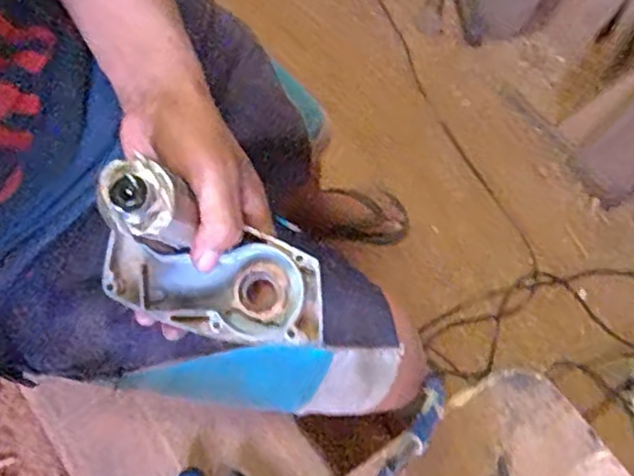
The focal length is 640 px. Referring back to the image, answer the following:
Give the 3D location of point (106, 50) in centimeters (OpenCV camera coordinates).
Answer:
(-13.2, -11.7, 40.0)

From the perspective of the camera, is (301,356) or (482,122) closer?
(301,356)

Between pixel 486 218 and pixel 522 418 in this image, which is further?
pixel 486 218

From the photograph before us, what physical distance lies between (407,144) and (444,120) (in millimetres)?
96

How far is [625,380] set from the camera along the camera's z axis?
1214 millimetres

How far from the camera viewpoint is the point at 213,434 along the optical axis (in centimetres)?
56.9

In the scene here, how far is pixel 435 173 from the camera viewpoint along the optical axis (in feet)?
4.571

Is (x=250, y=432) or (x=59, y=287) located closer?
(x=59, y=287)

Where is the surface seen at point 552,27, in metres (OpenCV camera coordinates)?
(0.524, -0.469, 1.425)

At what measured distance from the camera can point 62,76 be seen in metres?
0.412

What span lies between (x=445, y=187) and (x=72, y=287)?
3.412ft

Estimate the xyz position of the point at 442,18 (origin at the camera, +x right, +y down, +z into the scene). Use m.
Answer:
(0.281, -0.490, 1.426)

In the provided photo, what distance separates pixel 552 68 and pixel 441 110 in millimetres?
261

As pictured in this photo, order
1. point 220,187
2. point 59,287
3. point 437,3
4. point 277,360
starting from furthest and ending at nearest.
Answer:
point 437,3, point 277,360, point 59,287, point 220,187

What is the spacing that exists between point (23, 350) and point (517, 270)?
1039mm

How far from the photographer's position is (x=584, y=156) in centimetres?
134.3

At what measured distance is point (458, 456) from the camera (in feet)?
1.801

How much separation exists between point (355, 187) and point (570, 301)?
0.484 m

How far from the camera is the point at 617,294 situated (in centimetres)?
126.2

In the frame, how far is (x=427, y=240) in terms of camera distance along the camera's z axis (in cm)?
135.0

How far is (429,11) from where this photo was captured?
144.0 centimetres

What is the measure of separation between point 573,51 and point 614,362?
2.224 ft

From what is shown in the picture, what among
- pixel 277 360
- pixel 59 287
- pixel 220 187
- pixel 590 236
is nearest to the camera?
pixel 220 187
